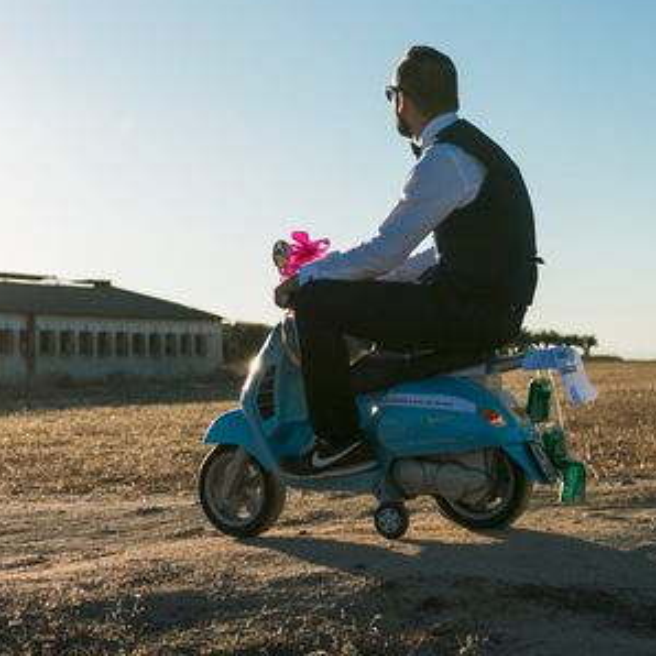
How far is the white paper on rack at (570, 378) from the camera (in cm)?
700.4
